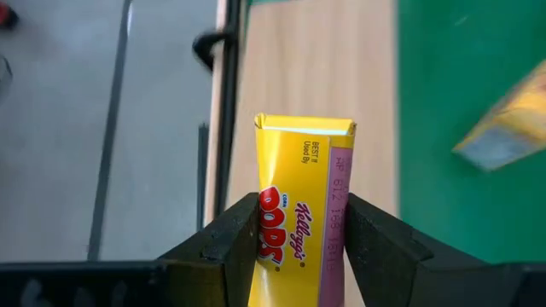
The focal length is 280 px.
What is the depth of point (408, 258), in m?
0.060
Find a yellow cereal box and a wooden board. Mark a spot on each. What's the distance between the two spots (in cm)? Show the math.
Yellow cereal box: pixel (304, 144), depth ≈ 8.7 cm
Wooden board: pixel (319, 67), depth ≈ 35.0 cm
Gap in the image plane ≈ 11.8 cm
Depth gap = 35.0 - 8.7 = 26.3 cm
Straight-line distance = sqrt(gap in the image plane^2 + depth gap^2) = sqrt(11.8^2 + 26.3^2) = 28.8 cm
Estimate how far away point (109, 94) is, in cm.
159.2
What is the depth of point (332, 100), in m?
0.336
